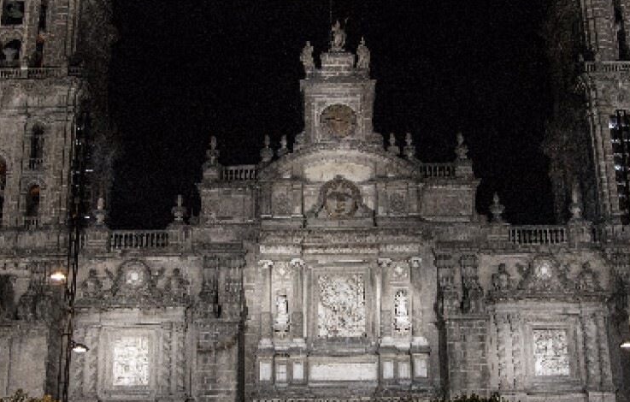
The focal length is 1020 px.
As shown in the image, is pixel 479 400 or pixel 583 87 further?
pixel 583 87

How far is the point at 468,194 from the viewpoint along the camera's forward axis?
46.4 m

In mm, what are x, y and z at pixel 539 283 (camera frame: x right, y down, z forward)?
(9911, 3640, 44567)

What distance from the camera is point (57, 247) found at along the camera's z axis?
45.2m

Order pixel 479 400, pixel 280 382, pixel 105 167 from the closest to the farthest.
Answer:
pixel 479 400 < pixel 280 382 < pixel 105 167

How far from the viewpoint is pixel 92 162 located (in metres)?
52.4

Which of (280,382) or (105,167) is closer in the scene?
(280,382)

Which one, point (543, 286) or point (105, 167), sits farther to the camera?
point (105, 167)

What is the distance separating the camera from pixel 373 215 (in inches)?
1796

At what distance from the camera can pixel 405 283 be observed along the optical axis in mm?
44827

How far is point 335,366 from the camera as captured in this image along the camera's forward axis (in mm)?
43264

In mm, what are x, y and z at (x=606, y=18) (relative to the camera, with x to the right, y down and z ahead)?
(14341, -8971, 49958)

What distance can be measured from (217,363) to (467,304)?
35.8 ft

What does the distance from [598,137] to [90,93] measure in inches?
972

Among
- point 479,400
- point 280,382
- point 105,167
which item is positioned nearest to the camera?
point 479,400

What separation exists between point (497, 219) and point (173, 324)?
15.4m

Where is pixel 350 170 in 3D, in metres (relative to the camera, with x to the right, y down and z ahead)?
(1.62, -1.40, 46.99)

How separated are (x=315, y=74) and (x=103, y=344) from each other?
1574 centimetres

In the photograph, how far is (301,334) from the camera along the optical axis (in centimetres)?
4362

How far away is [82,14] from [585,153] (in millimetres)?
25937

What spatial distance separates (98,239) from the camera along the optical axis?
45909mm

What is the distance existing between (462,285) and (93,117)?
2104 cm

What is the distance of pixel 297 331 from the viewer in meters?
43.7
